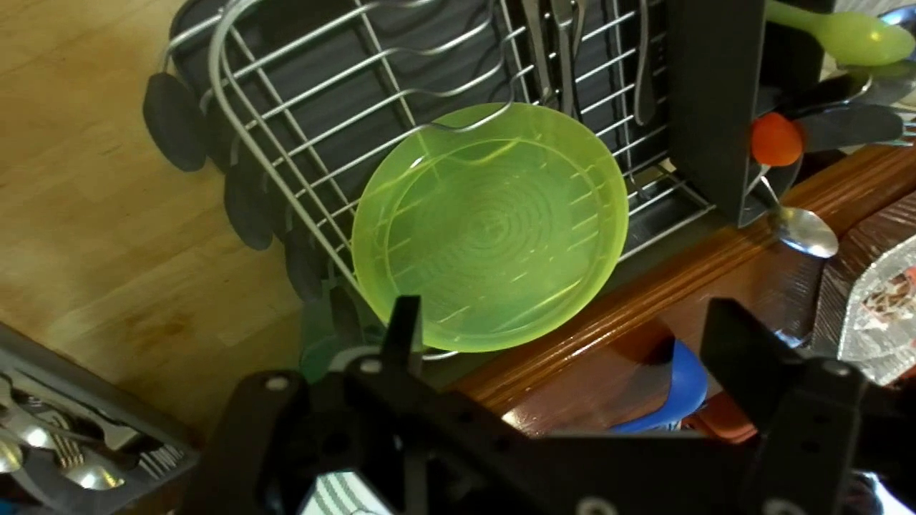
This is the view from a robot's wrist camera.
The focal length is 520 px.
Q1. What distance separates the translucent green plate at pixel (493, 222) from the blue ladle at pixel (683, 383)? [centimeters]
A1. ~26.6 centimeters.

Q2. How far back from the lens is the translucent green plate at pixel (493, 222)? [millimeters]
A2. ~364 millimeters.

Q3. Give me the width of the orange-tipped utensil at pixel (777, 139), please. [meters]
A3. ~0.037 meters.

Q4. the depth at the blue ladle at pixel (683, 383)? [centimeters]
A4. ~49.2 centimeters.

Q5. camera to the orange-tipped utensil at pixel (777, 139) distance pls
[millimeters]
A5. ~351 millimeters.

